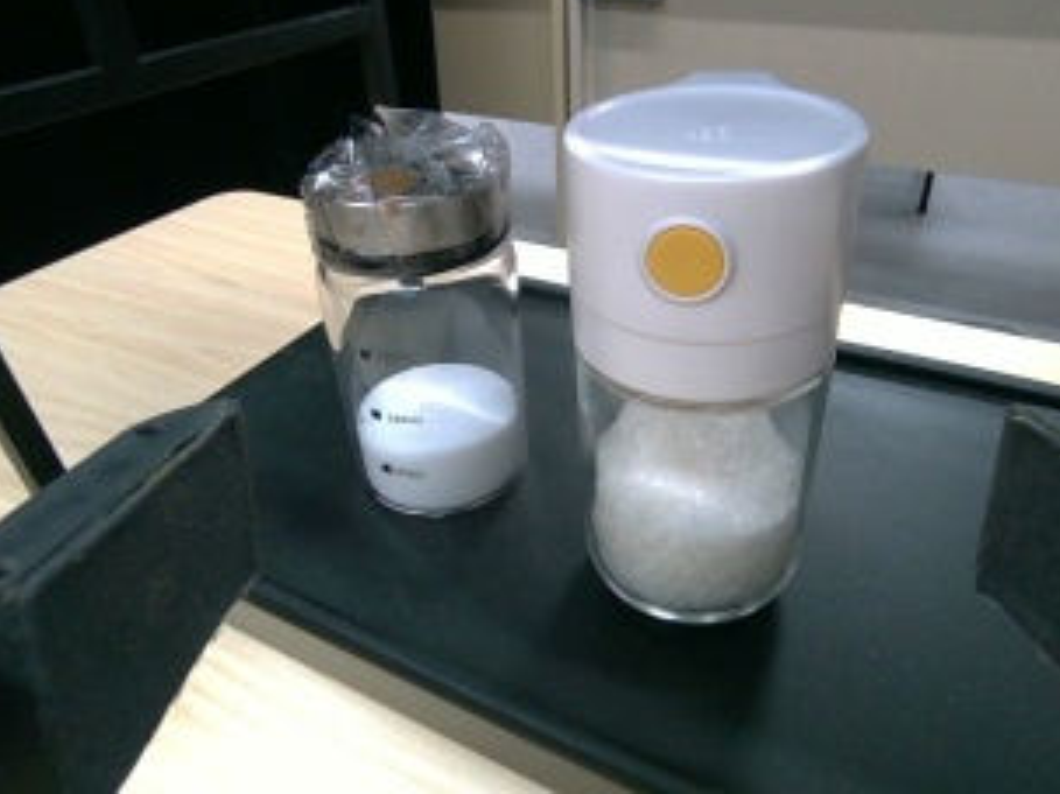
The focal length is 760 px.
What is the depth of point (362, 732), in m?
0.196
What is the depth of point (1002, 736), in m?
0.178
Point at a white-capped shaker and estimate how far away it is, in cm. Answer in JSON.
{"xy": [711, 341], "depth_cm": 14.6}
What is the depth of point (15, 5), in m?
0.880
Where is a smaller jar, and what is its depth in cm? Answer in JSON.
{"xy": [418, 334], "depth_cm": 20.6}
